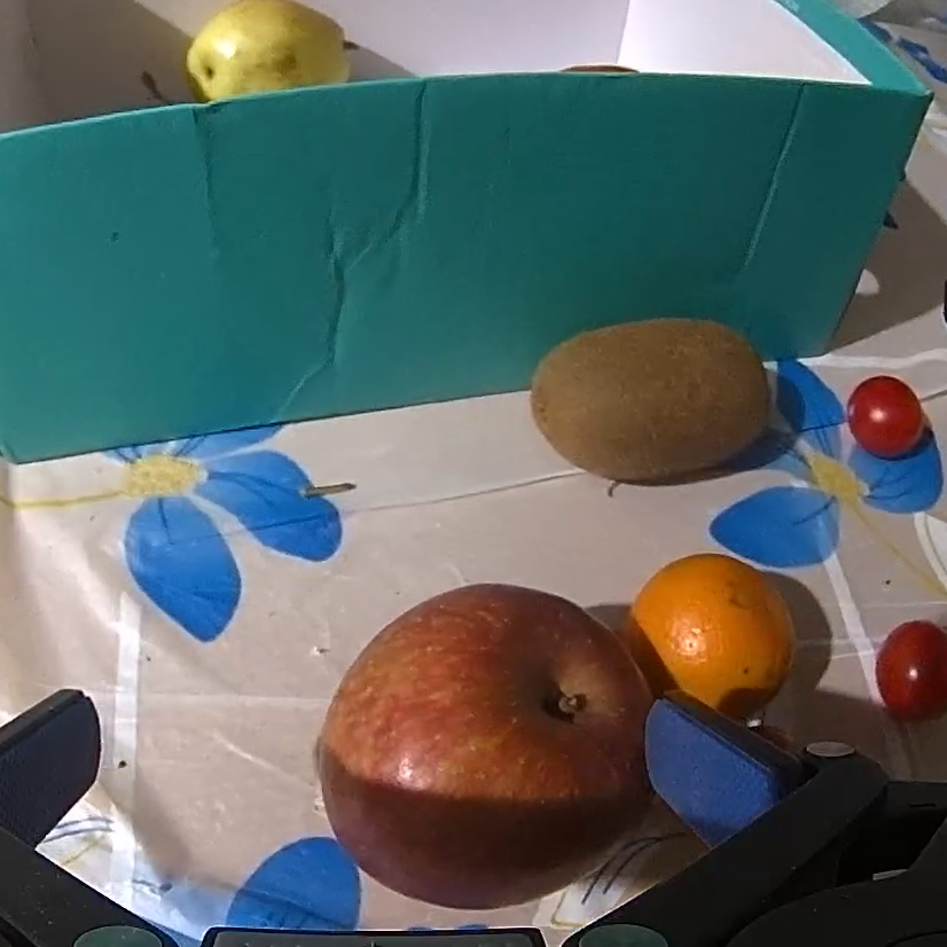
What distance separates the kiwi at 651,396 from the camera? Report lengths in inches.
8.6
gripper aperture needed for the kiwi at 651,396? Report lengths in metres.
0.046
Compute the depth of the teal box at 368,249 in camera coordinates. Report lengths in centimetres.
20.6
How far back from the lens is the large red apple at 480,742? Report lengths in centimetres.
14.1
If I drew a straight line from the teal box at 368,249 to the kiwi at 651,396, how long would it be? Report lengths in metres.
0.084
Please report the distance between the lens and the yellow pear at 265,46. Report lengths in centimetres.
30.7
